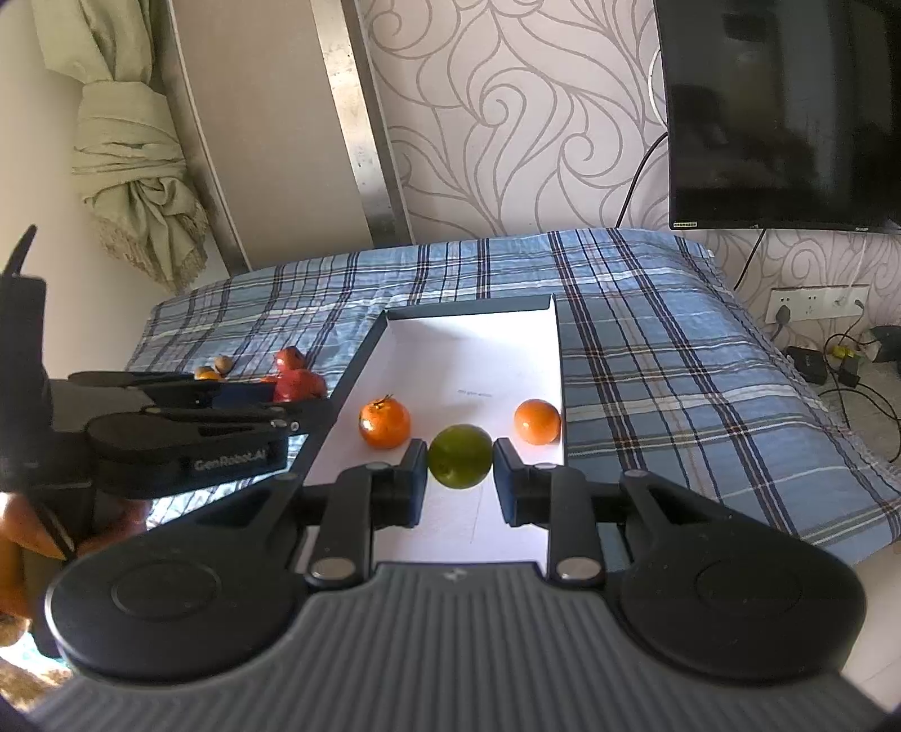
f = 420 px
Which way should the camera pan to push the plaid cloth at x=674, y=384 out of the frame as quickly as possible: left or right? Answer: left
Is it correct to say that the orange at x=536, y=420 sits farther from the camera than the green fruit at x=461, y=448? Answer: yes
